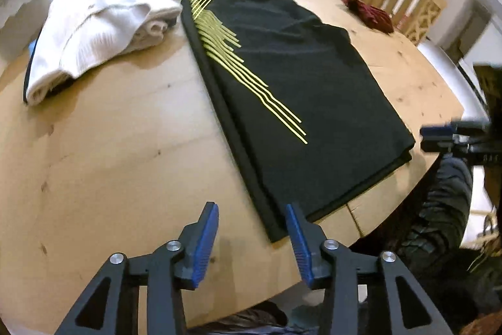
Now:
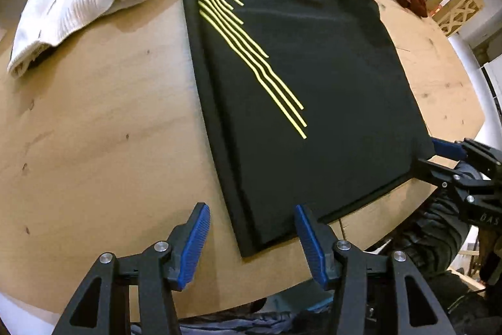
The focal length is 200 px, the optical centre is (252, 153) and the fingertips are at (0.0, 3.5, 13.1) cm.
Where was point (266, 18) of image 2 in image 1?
[261, 55]
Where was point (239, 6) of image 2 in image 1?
[237, 48]
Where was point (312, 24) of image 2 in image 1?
[298, 55]
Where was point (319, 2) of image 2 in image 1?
[300, 37]
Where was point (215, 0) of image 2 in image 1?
[217, 43]
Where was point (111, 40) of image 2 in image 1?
[130, 75]
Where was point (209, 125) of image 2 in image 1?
[230, 140]
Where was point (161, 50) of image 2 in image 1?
[179, 84]
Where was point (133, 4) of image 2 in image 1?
[147, 46]
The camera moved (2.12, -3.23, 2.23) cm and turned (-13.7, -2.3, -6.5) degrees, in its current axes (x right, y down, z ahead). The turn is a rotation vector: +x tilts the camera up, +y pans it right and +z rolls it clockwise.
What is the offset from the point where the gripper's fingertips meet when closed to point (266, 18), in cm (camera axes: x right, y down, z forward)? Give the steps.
In image 1: (261, 55)
Lens distortion: too large to triangulate
Estimated depth: about 16.0 cm
Right of the camera: about 1.4 cm
Down from the camera: about -12.9 cm
Offset = (right, down, depth) - fingertips = (1.4, -12.9, 16.0) - (0.0, 3.5, 13.1) = (1.4, -16.4, 2.9) cm
Would closing now pinch that exact spot? no
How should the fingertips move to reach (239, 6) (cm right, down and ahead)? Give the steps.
In image 1: (237, 48)
Lens distortion: too large to triangulate
Estimated depth: about 15.9 cm
Right of the camera: about -1.3 cm
Down from the camera: about -14.5 cm
Offset = (right, down, depth) - fingertips = (-1.3, -14.5, 15.9) - (0.0, 3.5, 13.1) = (-1.3, -18.0, 2.8) cm
Would closing now pinch that exact spot? no
